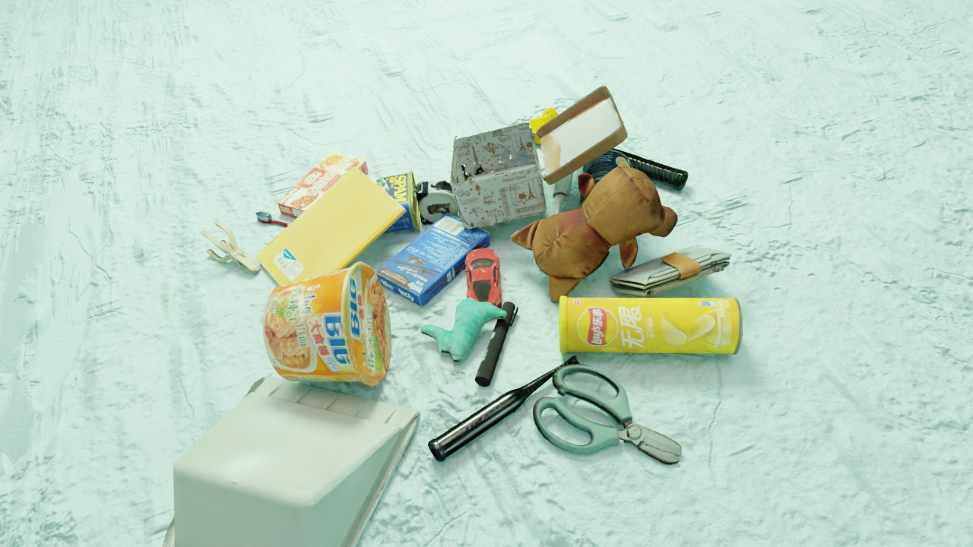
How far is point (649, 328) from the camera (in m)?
0.82
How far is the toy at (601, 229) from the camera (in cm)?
93.8
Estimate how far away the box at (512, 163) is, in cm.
103.6
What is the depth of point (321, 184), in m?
1.14
